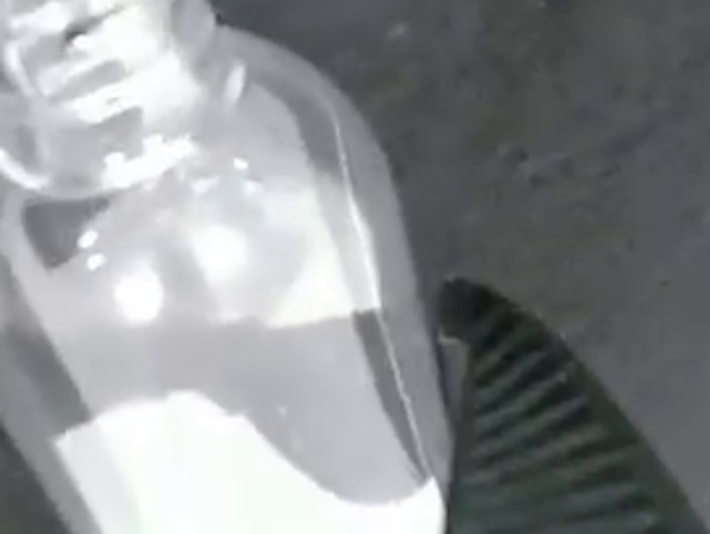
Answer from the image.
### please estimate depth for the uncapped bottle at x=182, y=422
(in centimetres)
About 11.8 centimetres.

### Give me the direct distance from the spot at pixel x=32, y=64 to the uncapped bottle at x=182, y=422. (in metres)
About 0.038 metres.

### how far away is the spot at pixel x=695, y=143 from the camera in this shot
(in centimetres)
About 15.8 centimetres.

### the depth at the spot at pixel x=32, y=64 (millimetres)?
About 104 millimetres.

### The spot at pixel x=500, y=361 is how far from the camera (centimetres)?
About 11.7 centimetres.

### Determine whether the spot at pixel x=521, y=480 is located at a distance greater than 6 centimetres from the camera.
Yes.

